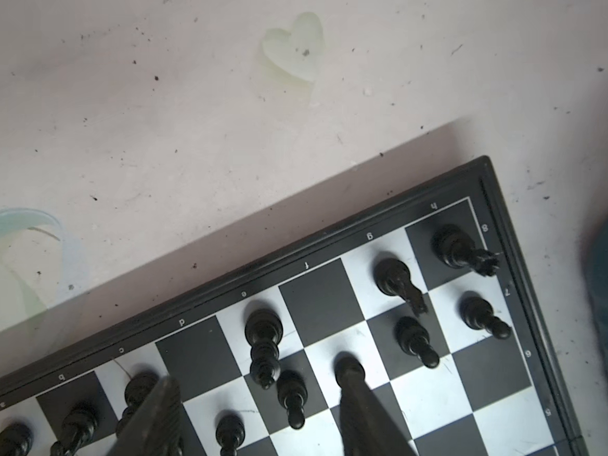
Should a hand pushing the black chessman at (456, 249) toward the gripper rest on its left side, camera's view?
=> No.
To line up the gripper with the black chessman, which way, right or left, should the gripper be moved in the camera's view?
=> Right.
